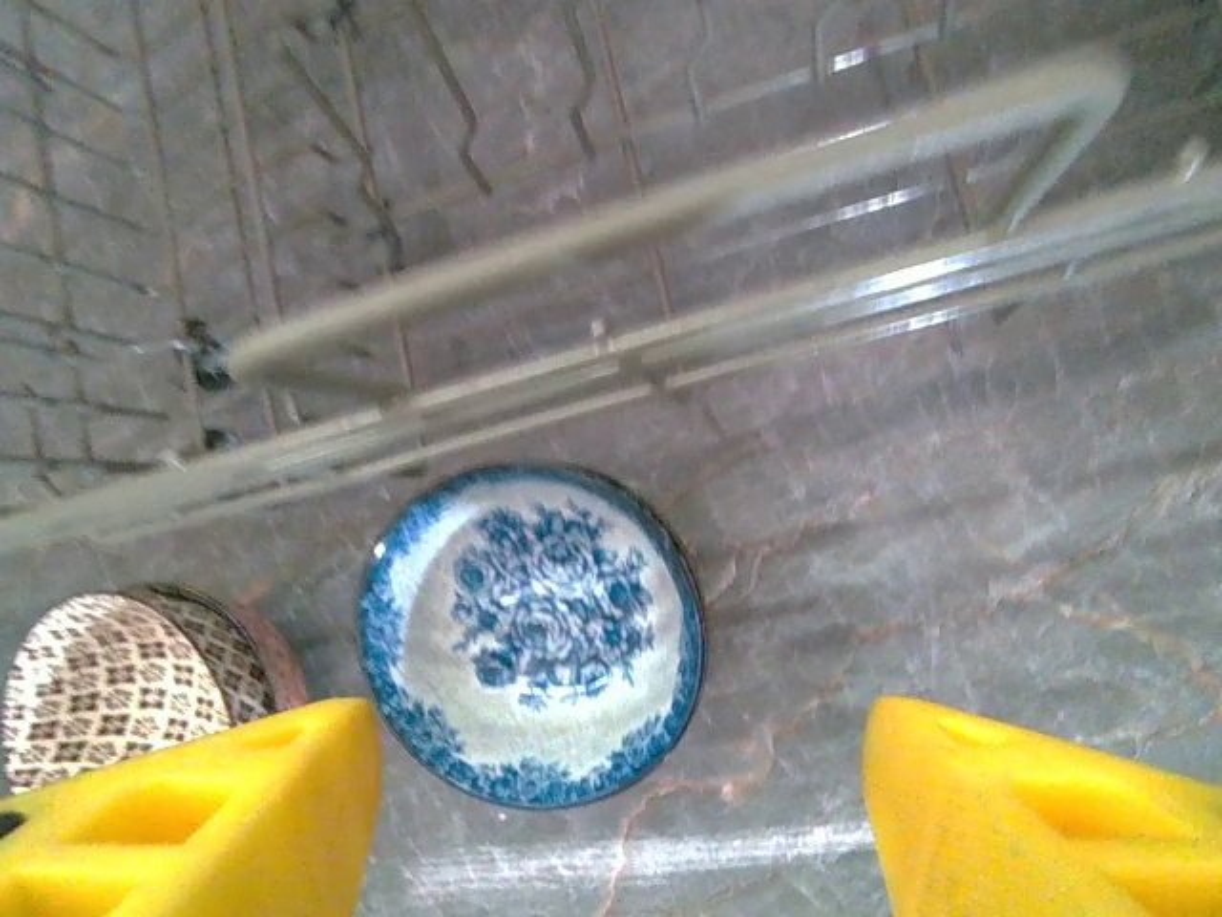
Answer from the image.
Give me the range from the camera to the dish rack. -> ~14.0 in
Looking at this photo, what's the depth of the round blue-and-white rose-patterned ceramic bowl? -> ~11.2 in
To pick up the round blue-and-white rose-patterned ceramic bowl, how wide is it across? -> ~4.5 in
